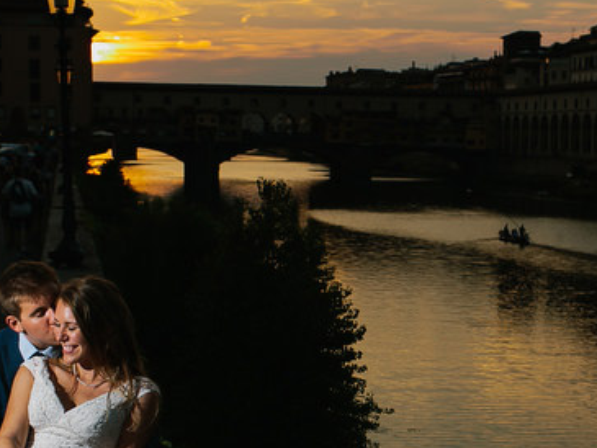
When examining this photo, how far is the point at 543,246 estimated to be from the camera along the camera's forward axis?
66954mm

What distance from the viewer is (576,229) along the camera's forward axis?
76.9 meters

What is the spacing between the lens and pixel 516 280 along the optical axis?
52.1 meters

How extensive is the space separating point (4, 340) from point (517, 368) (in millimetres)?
27712

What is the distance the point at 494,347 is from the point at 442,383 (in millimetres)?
6009

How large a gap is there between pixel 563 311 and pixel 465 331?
6292 millimetres

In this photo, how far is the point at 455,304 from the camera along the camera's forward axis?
146ft

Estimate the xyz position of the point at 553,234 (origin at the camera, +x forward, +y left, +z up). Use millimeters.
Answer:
(73721, -14700, -560)

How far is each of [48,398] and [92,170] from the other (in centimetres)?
6314

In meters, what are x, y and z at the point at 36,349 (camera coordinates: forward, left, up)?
(6.17, 1.21, -0.59)

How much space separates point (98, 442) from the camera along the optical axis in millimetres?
5993

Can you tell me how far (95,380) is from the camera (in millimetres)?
6065

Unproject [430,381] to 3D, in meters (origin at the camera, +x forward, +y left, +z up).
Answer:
(30.61, -3.15, -3.76)

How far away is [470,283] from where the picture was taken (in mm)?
50593

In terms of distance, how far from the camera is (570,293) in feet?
159

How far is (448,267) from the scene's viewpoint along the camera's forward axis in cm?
5639
